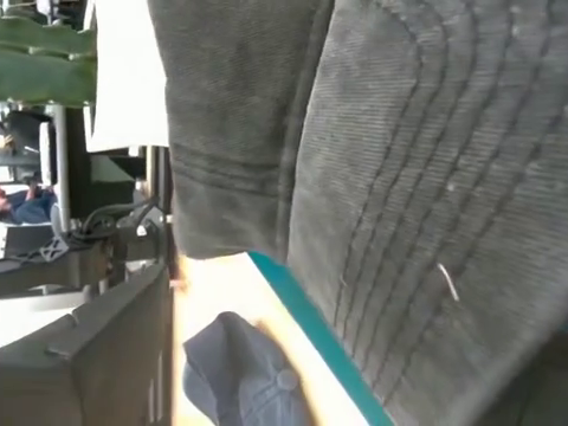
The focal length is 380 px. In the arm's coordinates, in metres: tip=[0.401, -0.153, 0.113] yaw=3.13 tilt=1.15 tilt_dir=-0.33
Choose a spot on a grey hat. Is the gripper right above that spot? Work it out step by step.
Grey hat: pixel (243, 389)
Going straight down, the gripper lands at: (525, 253)
Offset right in the image ≈ -0.249 m
Offset up in the image ≈ -0.177 m
Image right, in the arm's axes = (cos(yaw), sin(yaw)) = (cos(3.13), sin(3.13)) = (-1.000, 0.012)
Image up, in the arm's axes = (-sin(yaw), cos(yaw)) = (-0.012, -1.000)
Move = offset right × image right + offset up × image up = -0.249 × (-1.000, 0.012) + (-0.177) × (-0.012, -1.000) = (0.251, 0.174) m
Goal = tip + move = (0.401, -0.153) + (0.251, 0.174) = (0.652, 0.021) m
Length of the move = √(0.251² + 0.174²) = 0.305 m
Lined up (within 0.02 m)? 0.305 ≥ 0.02, so no
